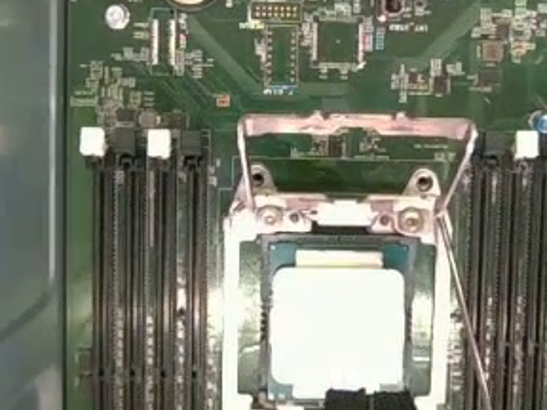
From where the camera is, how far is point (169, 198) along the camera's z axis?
252 millimetres

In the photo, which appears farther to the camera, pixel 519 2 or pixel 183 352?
pixel 183 352

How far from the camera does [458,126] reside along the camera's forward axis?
24.9 cm

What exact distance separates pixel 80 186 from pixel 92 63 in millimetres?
41

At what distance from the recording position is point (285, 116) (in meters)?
0.249

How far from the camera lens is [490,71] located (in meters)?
0.245

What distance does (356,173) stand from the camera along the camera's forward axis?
252 millimetres

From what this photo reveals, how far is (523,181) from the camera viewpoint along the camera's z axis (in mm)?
247

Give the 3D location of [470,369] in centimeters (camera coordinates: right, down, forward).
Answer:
(6.8, 5.6, 26.0)

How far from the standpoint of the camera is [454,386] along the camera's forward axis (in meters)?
0.261

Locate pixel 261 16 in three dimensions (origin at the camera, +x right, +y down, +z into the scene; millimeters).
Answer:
(-4, -63, 245)

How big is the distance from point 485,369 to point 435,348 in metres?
0.019

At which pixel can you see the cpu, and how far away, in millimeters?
[333,325], 251 millimeters

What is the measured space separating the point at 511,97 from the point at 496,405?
0.106 m

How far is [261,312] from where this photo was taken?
0.850 ft

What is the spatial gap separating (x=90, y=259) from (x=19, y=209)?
0.042 meters
